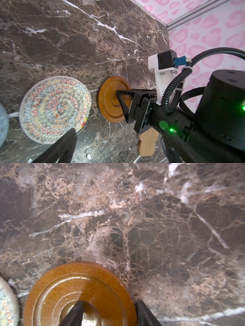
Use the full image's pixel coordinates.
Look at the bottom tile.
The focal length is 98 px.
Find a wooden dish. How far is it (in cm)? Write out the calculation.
Pixel: (61, 293)
Edges: (27, 299), (131, 299)
Span in the image = 131 - 27 = 104 px
Physical span: about 9.9 cm
Distance = focal length * physical span / span in the image = 98 * 9.9 / 104 = 9.3 cm
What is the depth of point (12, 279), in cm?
10.7
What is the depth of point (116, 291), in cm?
8.8
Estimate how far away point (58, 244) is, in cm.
10.2
